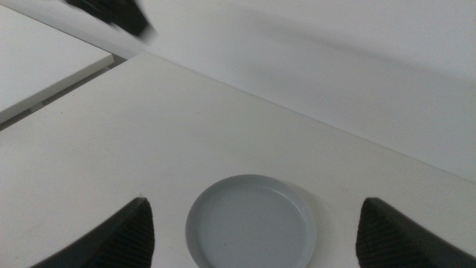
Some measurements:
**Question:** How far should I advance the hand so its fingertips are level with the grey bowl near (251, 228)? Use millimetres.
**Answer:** 327 mm

